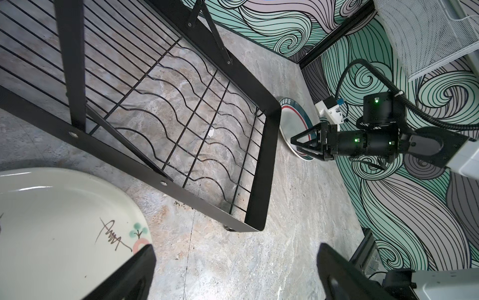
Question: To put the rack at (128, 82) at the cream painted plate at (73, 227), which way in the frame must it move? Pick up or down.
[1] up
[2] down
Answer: [2]

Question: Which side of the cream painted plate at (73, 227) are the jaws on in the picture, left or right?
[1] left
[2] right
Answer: [2]

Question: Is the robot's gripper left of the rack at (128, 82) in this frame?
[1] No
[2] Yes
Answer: [1]

